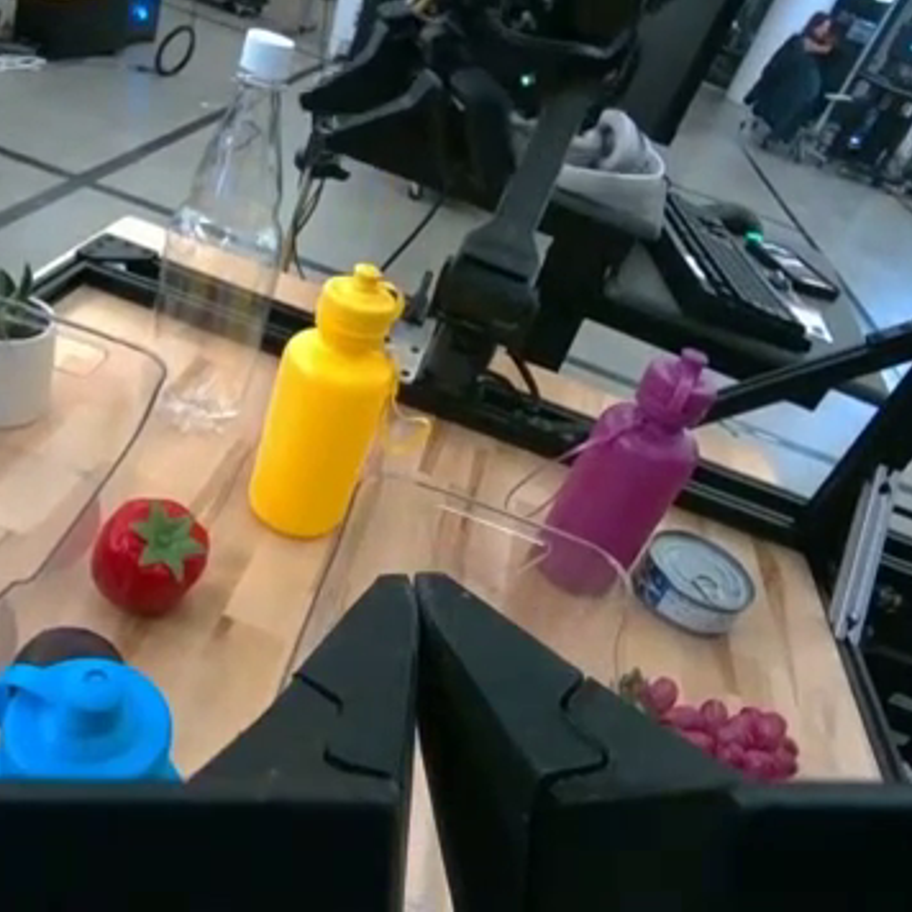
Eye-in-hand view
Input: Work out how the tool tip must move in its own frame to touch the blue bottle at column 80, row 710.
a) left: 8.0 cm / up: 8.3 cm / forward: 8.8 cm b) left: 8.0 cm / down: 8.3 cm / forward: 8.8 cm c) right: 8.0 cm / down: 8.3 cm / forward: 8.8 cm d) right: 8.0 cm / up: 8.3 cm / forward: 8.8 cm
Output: b
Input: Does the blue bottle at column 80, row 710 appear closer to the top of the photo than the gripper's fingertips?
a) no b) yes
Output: a
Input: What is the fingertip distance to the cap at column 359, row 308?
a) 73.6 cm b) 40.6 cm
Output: b
